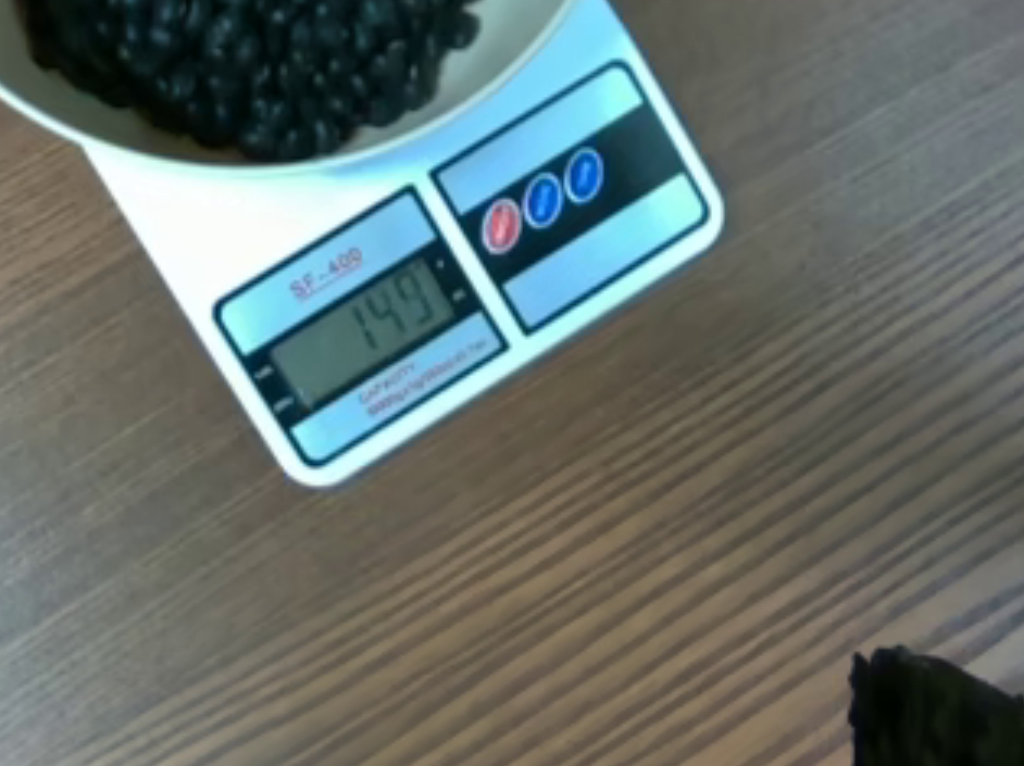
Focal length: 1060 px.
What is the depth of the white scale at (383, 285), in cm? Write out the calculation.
True size ~ 15.2 cm
Edges: (196, 332), (642, 60)
Size in the image = sqrt((642 - 196)**2 + (332 - 60)**2) = 522 px
Distance from the camera = focal length * true size / size in the image = 1060 * 15.2 / 522 = 30.9 cm
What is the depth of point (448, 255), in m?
0.306
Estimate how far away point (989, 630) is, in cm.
33.1
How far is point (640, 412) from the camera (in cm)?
32.8
